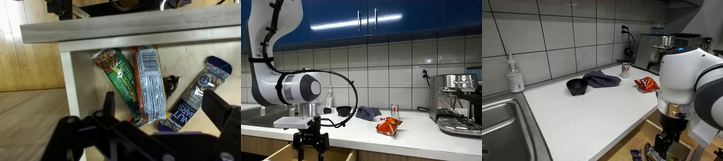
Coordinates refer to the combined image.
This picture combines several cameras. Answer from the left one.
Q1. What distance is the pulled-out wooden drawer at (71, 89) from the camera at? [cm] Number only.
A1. 21.4

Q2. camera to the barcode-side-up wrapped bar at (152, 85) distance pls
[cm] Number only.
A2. 23.8

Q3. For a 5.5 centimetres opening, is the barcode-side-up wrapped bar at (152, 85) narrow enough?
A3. yes

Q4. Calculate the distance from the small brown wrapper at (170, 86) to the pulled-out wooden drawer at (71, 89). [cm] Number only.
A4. 15.7

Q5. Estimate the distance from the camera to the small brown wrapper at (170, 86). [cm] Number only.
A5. 27.3

